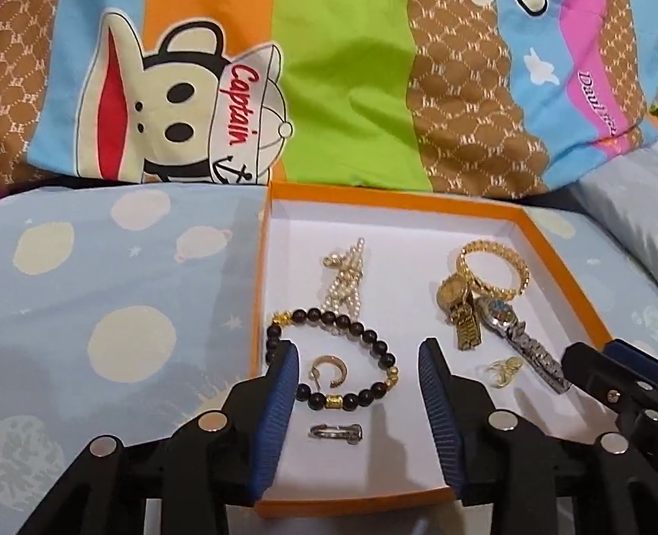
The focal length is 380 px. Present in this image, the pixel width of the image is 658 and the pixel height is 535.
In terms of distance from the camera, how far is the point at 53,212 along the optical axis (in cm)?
24.5

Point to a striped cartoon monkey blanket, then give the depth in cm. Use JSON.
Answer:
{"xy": [295, 32], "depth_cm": 32.4}

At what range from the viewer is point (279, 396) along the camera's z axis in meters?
0.099

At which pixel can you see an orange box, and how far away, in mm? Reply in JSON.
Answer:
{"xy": [566, 280], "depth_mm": 235}

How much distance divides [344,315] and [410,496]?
106mm

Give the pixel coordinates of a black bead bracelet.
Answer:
[357,327]

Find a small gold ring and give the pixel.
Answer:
(327,371)

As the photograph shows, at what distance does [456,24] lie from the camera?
1.201 feet

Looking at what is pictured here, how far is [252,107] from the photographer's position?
351 millimetres

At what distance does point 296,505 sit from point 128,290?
0.157 meters

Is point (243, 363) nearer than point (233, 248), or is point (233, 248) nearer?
point (243, 363)

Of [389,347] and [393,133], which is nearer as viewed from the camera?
[389,347]

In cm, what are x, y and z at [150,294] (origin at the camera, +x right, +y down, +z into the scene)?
(-10.6, 1.7, 21.0)

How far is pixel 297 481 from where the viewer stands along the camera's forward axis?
5.79 inches

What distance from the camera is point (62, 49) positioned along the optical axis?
0.270 meters

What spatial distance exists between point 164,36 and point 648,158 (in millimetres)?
759

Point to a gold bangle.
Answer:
[494,265]

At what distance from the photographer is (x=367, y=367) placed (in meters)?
0.196

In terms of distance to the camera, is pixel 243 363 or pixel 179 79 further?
pixel 179 79

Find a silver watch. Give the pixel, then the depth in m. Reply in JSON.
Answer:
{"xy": [519, 337], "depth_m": 0.217}

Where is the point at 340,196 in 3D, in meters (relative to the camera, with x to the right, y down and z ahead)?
(0.008, -0.051, 0.275)

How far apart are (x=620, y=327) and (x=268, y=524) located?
0.284 meters

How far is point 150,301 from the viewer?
0.205 metres
